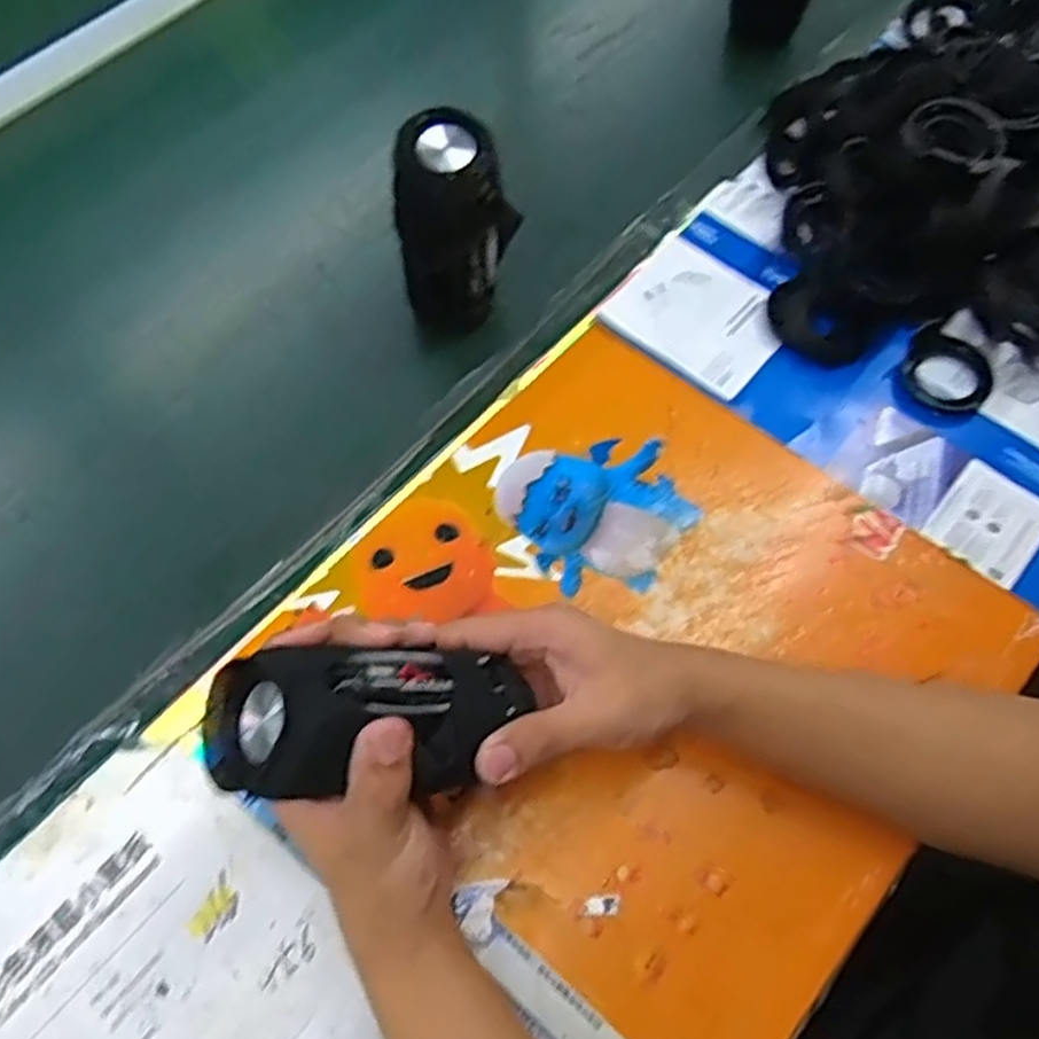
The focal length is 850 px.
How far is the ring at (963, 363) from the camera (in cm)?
58.7
